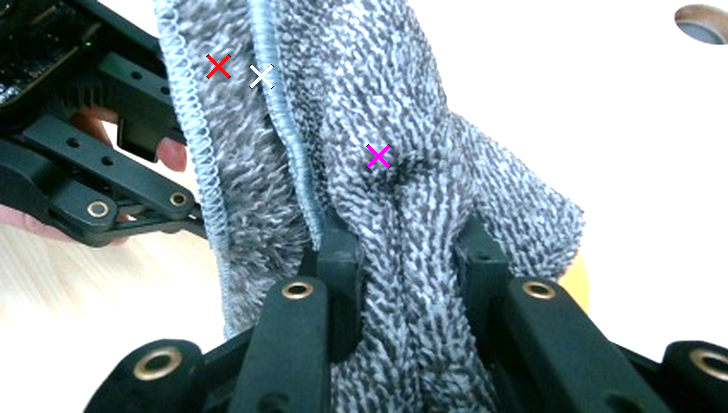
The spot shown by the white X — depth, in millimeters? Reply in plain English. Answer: It's roughly 87 mm from the lens.
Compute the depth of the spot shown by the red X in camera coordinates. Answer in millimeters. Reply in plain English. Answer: About 87 mm.
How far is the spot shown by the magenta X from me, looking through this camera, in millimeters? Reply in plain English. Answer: Approximately 80 mm.
